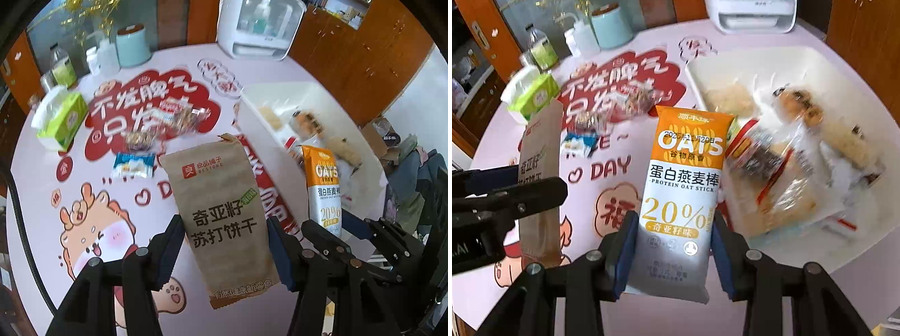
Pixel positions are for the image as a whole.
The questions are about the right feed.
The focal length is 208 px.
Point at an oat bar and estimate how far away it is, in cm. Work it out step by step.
Location: (683, 196)
Endpoints: (642, 198), (714, 209)
Size in pixels = √((714 - 642)² + (209 - 198)²) = 73 px
Real size ≈ 4.0 cm
Depth = focal length × real size / size in pixels = 208 × 4.0 / 73 = 11.4 cm
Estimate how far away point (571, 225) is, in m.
0.272
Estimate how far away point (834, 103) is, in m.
0.260
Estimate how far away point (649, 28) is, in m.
0.644
